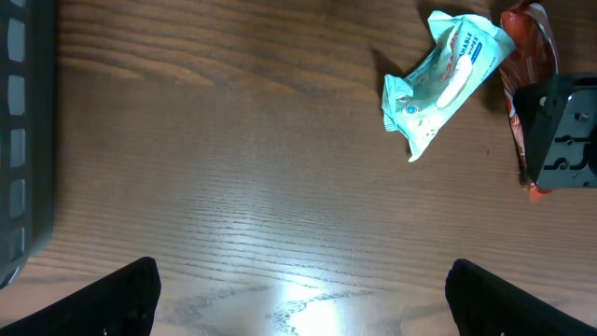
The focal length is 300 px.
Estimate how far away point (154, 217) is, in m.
0.278
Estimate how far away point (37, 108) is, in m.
0.243
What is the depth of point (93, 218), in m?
0.276
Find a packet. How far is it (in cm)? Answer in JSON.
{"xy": [423, 98], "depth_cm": 23.9}
